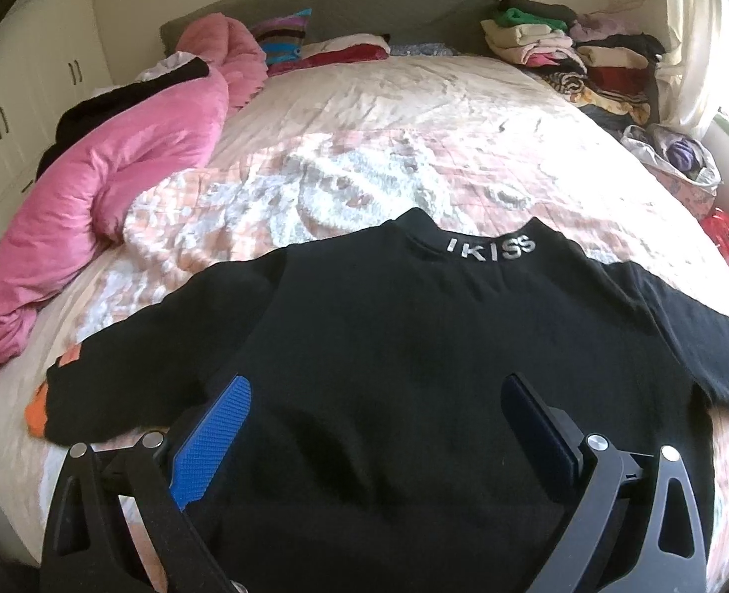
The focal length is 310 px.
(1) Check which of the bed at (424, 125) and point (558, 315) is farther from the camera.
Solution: the bed at (424, 125)
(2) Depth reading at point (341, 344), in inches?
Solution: 8.5 in
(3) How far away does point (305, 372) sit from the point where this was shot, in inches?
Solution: 8.0 in
